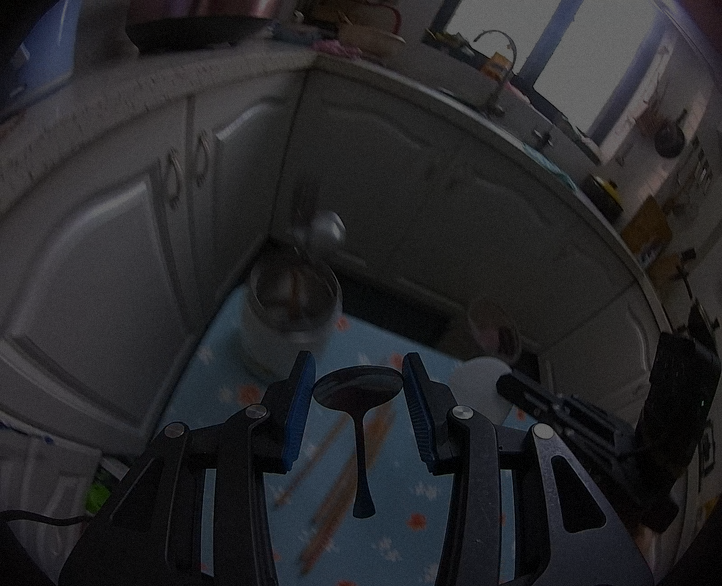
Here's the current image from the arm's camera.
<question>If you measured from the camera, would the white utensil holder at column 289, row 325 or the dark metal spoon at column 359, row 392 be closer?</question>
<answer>the dark metal spoon</answer>
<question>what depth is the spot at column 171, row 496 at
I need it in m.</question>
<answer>roughly 0.040 m</answer>
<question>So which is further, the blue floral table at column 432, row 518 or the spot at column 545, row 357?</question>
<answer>the spot at column 545, row 357</answer>
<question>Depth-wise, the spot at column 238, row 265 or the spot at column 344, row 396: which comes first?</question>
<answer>the spot at column 344, row 396</answer>
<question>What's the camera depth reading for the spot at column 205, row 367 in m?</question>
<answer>roughly 0.287 m</answer>
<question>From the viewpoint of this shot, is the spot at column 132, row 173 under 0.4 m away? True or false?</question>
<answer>true</answer>
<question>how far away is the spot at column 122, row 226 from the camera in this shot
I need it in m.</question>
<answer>roughly 0.262 m</answer>
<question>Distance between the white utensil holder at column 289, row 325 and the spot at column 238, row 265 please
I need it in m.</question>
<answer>roughly 0.715 m</answer>
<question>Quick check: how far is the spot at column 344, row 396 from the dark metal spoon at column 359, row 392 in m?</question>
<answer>roughly 0.007 m</answer>
